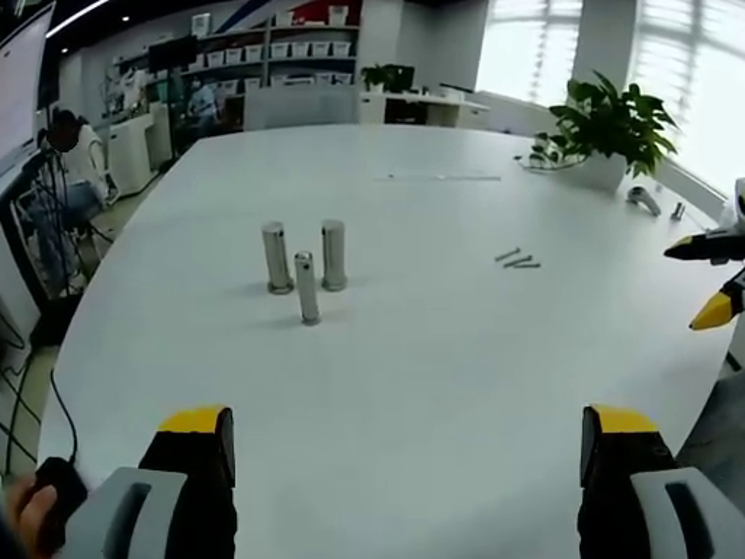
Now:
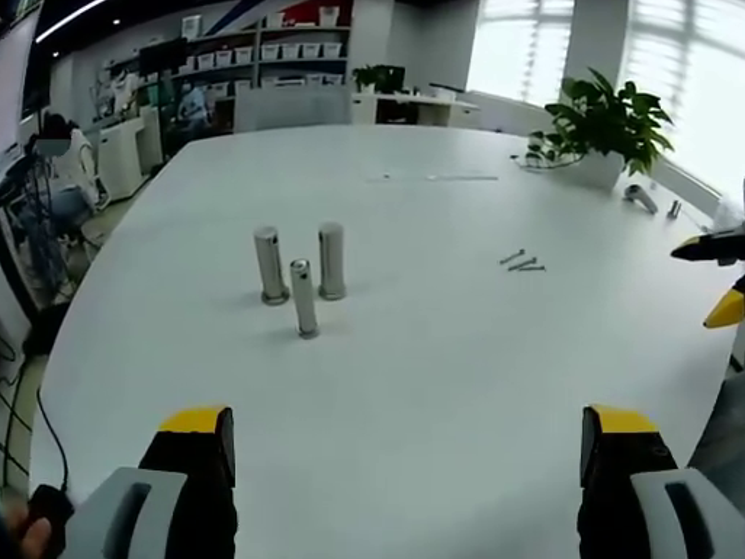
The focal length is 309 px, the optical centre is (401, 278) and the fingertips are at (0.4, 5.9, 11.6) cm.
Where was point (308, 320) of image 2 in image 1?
[311, 309]
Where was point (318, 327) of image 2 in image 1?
[320, 316]
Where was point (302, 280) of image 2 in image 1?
[305, 271]
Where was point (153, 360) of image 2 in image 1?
[163, 348]
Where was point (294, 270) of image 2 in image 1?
[297, 262]
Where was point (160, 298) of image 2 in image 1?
[171, 288]
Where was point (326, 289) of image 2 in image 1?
[328, 281]
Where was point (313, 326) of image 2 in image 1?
[315, 315]
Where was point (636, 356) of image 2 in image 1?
[630, 355]
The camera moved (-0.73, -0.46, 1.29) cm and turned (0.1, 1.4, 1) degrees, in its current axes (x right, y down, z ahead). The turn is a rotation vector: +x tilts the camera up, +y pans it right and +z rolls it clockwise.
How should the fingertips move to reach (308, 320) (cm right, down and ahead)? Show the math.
Match in image 1: (311, 309)
Lens distortion: small
Corrected for the turn = (311, 309) rotated by (-0.1, -1.4, -1) degrees = (303, 311)
Shift in y = 311 − 320 = -9 px, too small to triangulate
Depth by eye ≈ 21.9 cm
Right of the camera ≈ -6.9 cm
Down from the camera ≈ 3.1 cm
Offset = (right, down, depth) − fingertips = (-6.9, 3.1, 21.9) − (0.4, 5.9, 11.6) = (-7.3, -2.8, 10.3) cm
Is that point where the fingertips would close? no
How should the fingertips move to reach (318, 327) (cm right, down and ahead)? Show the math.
Match in image 1: (320, 316)
Lens distortion: small
Corrected for the turn = (320, 316) rotated by (-0.1, -1.4, -1) degrees = (313, 318)
Shift in y = 318 − 327 = -9 px, too small to triangulate
Depth by eye ≈ 23.6 cm
Right of the camera ≈ -6.6 cm
Down from the camera ≈ 3.9 cm
Offset = (right, down, depth) − fingertips = (-6.6, 3.9, 23.6) − (0.4, 5.9, 11.6) = (-7.0, -2.0, 12.0) cm
Is that point where the fingertips would close? no
